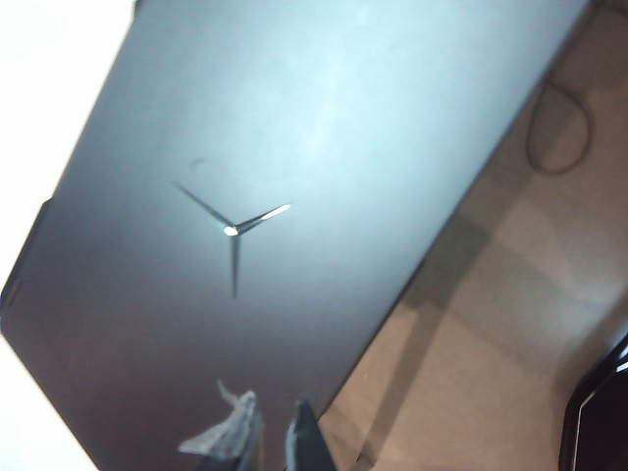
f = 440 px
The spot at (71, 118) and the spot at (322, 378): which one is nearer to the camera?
spot at (322, 378)
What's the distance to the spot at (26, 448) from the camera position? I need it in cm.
34.9
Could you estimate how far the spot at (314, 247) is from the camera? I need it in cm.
22.5
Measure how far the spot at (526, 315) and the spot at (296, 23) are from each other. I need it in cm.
79.4
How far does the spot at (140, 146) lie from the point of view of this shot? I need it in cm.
28.2
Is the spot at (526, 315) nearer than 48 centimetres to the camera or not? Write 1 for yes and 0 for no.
0
